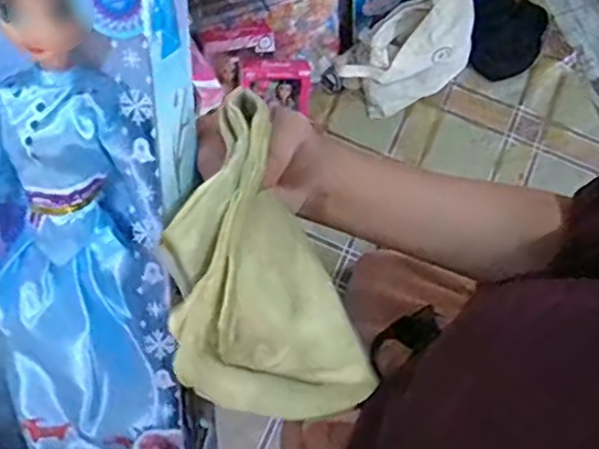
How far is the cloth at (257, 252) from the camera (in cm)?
30.3
